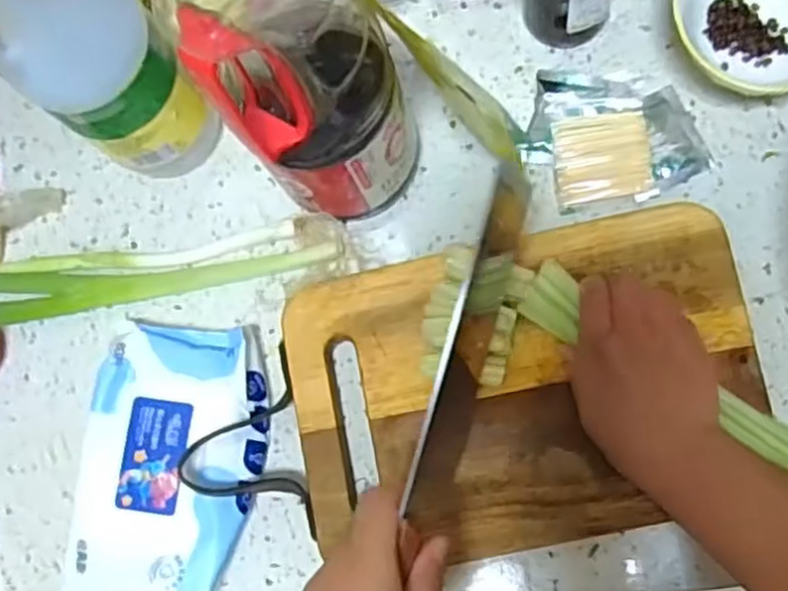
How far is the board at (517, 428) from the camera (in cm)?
47.1
